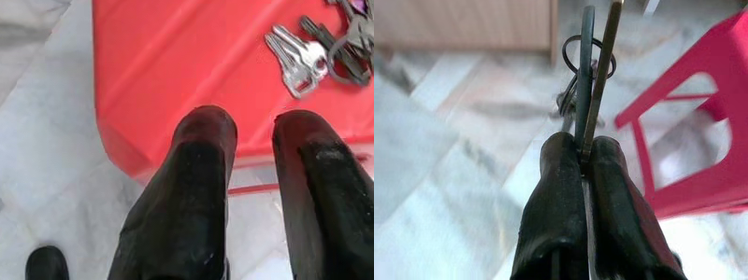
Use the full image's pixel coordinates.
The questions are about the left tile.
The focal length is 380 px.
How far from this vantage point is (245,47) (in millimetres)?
248

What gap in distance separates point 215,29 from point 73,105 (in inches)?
20.35

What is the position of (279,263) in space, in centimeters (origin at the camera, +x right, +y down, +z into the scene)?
(15.3, 20.4, 63.2)

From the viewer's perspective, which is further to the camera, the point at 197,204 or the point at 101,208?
the point at 101,208

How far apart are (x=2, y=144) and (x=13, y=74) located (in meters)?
0.136

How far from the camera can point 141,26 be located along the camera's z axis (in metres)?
0.260

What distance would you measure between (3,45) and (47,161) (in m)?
0.255

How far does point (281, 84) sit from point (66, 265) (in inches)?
22.30

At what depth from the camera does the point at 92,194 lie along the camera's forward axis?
0.688m

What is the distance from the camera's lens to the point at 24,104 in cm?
73.1

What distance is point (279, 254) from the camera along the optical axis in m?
0.633

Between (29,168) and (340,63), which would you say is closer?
(340,63)

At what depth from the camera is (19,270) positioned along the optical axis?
691 mm

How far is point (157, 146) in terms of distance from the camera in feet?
0.818

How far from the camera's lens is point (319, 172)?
0.066 metres

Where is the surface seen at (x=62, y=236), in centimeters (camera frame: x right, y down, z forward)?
(-21.1, 16.3, 68.7)

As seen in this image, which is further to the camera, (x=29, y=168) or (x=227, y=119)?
(x=29, y=168)
